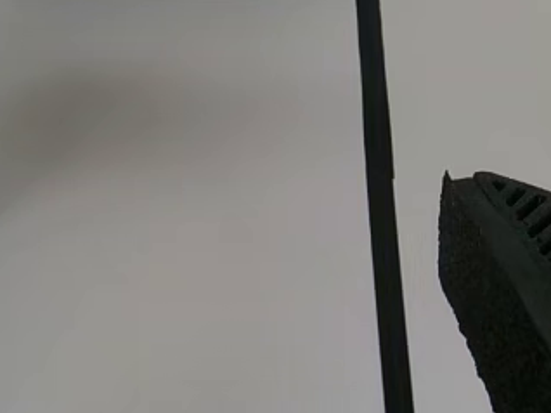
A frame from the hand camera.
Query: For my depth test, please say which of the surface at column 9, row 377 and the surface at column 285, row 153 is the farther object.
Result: the surface at column 285, row 153
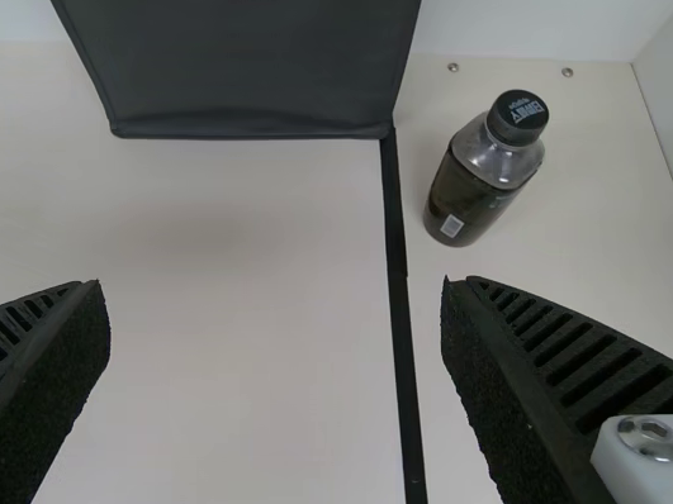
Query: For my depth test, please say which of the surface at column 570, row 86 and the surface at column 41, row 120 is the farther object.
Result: the surface at column 570, row 86
